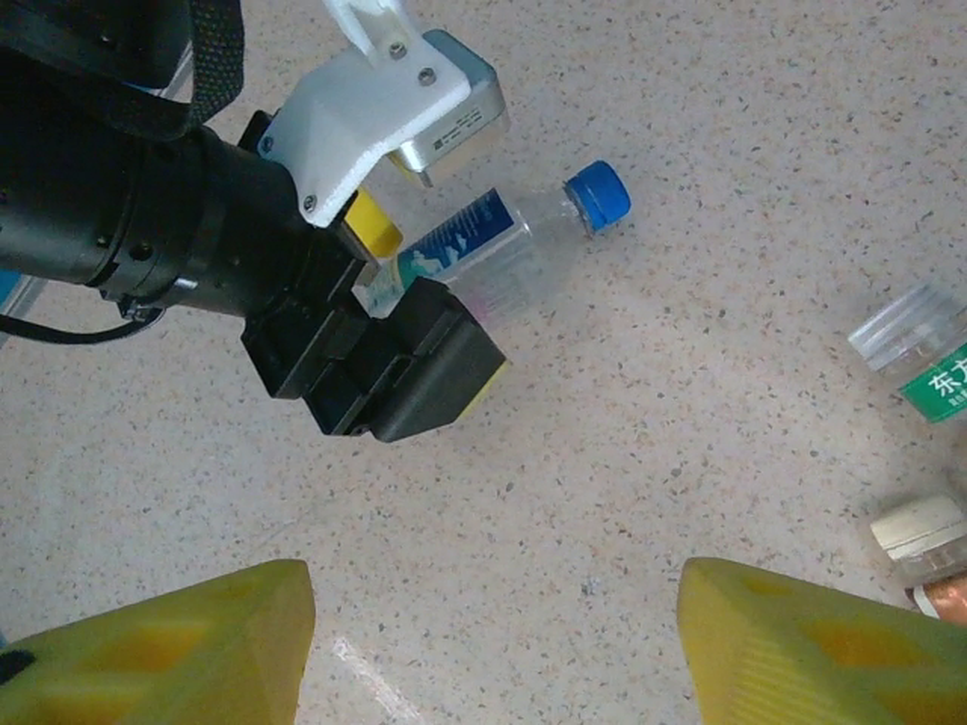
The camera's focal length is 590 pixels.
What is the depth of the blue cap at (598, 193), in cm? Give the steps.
Actual size: about 2.9 cm
Endpoints: (584, 170), (616, 220)
Size in pixels = sqrt((616 - 584)^2 + (220 - 170)^2) = 59 px
Distance = focal length * actual size / size in pixels = 590 * 2.9 / 59 = 29.0 cm
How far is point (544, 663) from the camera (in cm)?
29.3
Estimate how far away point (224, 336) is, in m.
0.394
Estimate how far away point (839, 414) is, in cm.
27.4
